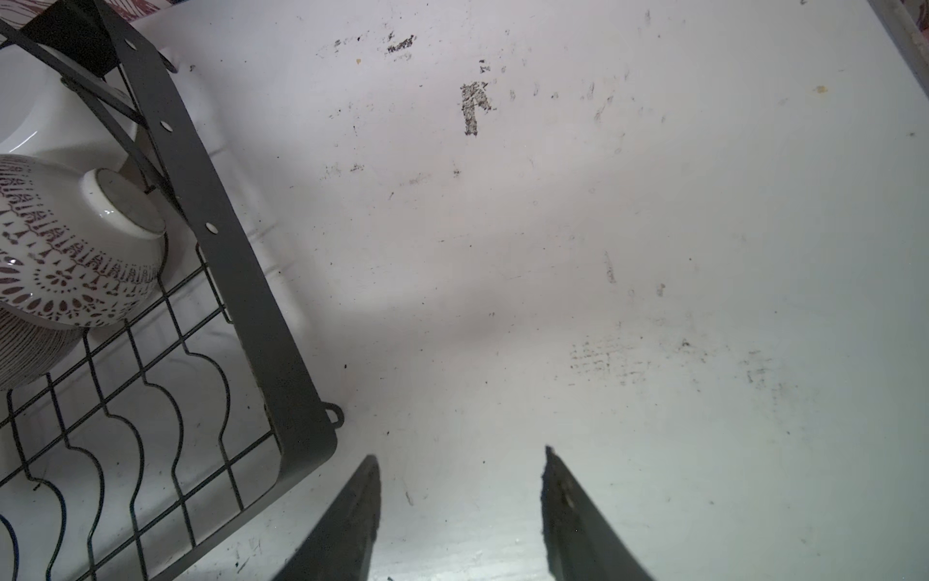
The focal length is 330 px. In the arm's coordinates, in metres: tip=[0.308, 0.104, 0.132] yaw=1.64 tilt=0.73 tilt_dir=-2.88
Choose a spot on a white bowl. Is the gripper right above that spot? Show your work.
White bowl: pixel (82, 226)
Spot straight below the gripper: (490, 418)
Offset right in the picture ≈ -0.232 m
Offset up in the picture ≈ 0.106 m
Picture right, in the arm's axes = (cos(yaw), sin(yaw)) = (cos(1.64), sin(1.64)) = (-0.069, 0.998)
Picture up, in the arm's axes = (-sin(yaw), cos(yaw)) = (-0.998, -0.069)
Move = offset right * picture right + offset up * picture up = -0.232 * (-0.069, 0.998) + 0.106 * (-0.998, -0.069) = (-0.090, -0.239) m
Target = tip + move = (0.308, 0.104) + (-0.090, -0.239) = (0.218, -0.135) m
Distance to move = sqrt((-0.090)^2 + (-0.239)^2) = 0.255 m
Lined up (within 0.02 m)? 0.255 >= 0.02, so no
